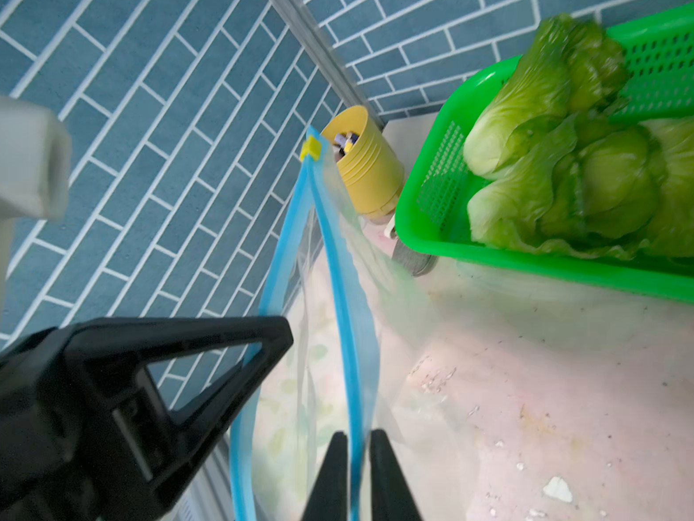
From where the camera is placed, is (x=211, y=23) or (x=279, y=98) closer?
(x=211, y=23)

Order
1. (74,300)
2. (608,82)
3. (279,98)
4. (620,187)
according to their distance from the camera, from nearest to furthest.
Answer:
1. (620,187)
2. (608,82)
3. (74,300)
4. (279,98)

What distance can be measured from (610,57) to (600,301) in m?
0.231

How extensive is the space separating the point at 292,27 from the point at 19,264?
0.564 m

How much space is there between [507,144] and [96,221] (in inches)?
22.68

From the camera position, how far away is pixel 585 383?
0.912ft

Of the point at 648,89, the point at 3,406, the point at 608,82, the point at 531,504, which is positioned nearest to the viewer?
the point at 3,406

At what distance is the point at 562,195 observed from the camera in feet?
0.749

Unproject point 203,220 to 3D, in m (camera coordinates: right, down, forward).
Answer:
(-0.259, -0.066, 0.546)

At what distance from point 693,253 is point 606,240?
0.063 m

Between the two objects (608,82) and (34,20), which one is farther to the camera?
(34,20)

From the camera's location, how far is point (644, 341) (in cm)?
26.6

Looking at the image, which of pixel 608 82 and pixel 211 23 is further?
pixel 211 23

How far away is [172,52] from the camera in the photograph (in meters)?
0.473

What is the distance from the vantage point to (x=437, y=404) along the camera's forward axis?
0.353 meters

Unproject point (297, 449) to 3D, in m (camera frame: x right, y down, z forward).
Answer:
(-0.075, 0.272, 0.449)

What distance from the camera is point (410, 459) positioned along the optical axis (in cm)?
34.4

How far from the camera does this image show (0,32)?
0.368m

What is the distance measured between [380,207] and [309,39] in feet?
1.142

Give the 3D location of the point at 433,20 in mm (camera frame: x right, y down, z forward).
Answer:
(133, -342, 468)

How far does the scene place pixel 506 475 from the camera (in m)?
0.283

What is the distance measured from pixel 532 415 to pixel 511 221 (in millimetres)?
186

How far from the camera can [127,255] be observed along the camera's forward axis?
482 mm
